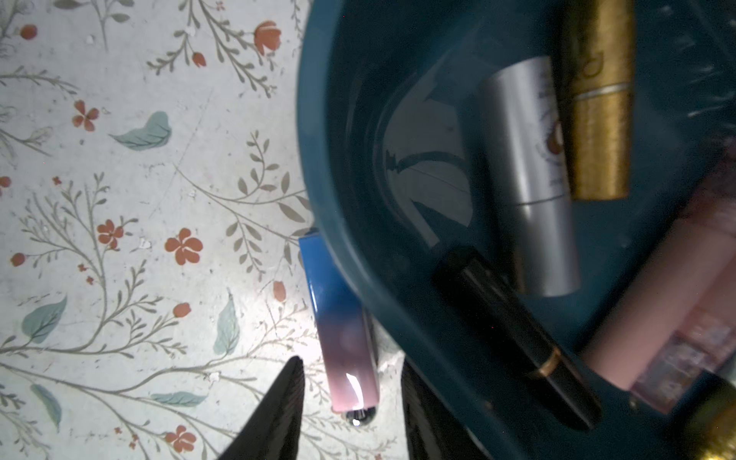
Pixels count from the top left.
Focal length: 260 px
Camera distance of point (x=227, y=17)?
0.106 m
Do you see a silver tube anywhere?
yep
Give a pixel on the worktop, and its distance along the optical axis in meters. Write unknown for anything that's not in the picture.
(x=119, y=239), 0.121 m
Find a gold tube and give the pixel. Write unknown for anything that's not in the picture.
(x=597, y=119)
